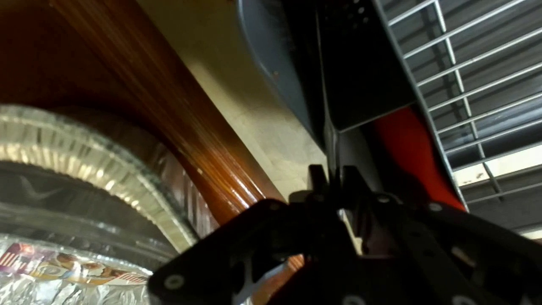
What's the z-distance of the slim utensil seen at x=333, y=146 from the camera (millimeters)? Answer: Approx. 172 millimeters
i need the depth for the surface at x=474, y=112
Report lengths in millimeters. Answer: Approx. 282 millimeters
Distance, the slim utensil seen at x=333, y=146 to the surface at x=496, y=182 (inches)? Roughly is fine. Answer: Approx. 9 inches
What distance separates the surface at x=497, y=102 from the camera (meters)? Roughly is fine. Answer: Approx. 0.28 meters
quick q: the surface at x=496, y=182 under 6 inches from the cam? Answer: Nope
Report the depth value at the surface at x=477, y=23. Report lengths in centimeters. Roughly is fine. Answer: Approx. 23 centimeters
